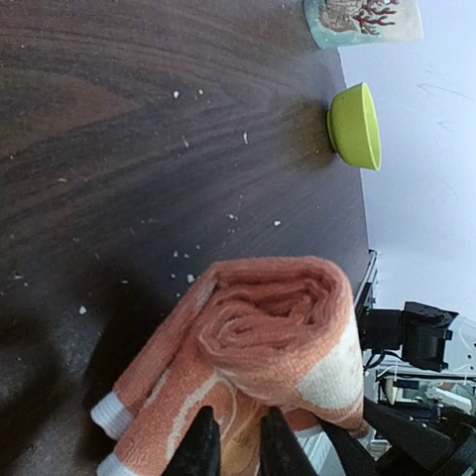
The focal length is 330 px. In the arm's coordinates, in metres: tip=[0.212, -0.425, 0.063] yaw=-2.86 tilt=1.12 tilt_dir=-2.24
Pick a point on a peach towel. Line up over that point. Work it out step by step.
Peach towel: at (261, 334)
Spot straight below the gripper: (178, 404)
Gap right in the image: about 0.013 m
Gap up in the image: about 0.026 m
Image right, in the arm's axes = (cos(yaw), sin(yaw)) = (cos(-2.86), sin(-2.86)) = (-0.961, -0.278)
Image up, in the arm's axes = (-sin(yaw), cos(yaw)) = (0.278, -0.961)
Move = gap right * image right + gap up * image up = 0.013 * (-0.961, -0.278) + 0.026 * (0.278, -0.961) = (-0.005, -0.029) m
Goal = tip + move = (0.212, -0.425) + (-0.005, -0.029) = (0.207, -0.454) m
Length of the move = sqrt((-0.005)^2 + (-0.029)^2) = 0.029 m
Already lined up (within 0.02 m)? 0.029 >= 0.02, so no
